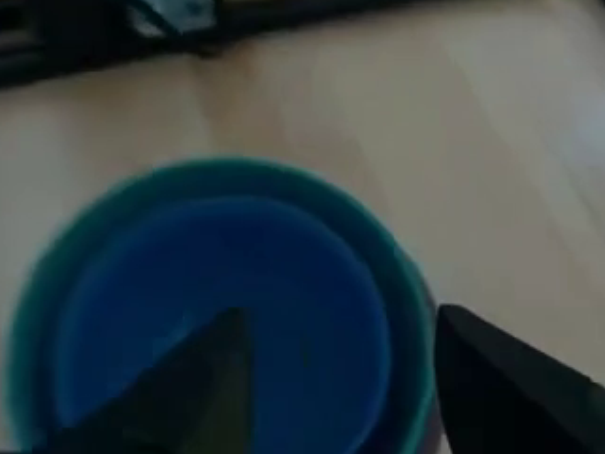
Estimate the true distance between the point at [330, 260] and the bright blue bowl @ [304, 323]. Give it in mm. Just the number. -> 27
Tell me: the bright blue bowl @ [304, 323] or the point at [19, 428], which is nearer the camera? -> point at [19, 428]
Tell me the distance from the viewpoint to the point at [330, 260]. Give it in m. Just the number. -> 0.238
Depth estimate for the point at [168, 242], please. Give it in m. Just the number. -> 0.239
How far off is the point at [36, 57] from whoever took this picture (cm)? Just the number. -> 37.7
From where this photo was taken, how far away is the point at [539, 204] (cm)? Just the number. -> 35.2
